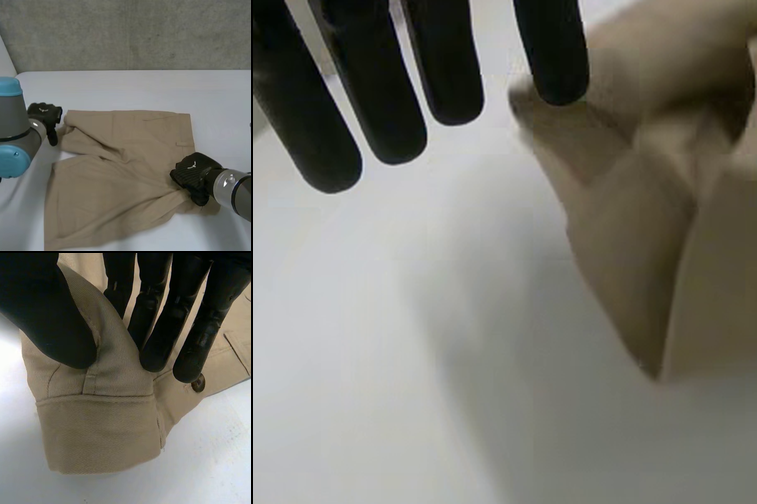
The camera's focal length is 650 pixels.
From the viewpoint of this photo, the surface at 615,458 is 16.4 centimetres away.
Of the surface at 358,294 and the surface at 457,294, the one sitting further away is the surface at 358,294.
Checking the surface at 525,183 against the surface at 722,476, the one with less depth is the surface at 722,476.
The vector from the surface at 457,294 to the surface at 525,183 has a length of 5.8 centimetres.
In camera coordinates, the surface at 517,458 has a depth of 18.3 centimetres.
Measured from the camera, the surface at 567,327 is 20.6 centimetres away.
